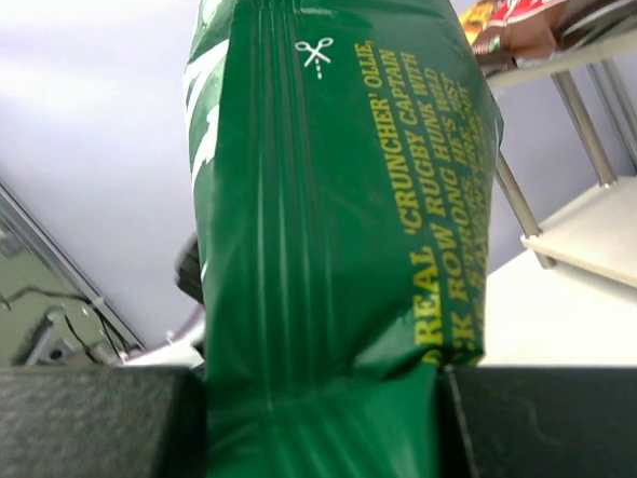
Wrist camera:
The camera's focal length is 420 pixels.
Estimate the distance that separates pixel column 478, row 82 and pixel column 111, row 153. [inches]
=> Looks like 29.9 inches.
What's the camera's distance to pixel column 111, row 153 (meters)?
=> The camera is 0.742 meters from pixel column 111, row 153.
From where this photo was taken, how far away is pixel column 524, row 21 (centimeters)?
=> Pixel column 524, row 21 sits about 37.9 centimeters away.
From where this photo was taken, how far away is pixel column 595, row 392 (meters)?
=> Roughly 0.032 meters.
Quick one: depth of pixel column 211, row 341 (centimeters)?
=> The depth is 6.7 centimeters.
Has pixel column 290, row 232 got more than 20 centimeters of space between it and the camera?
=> nope
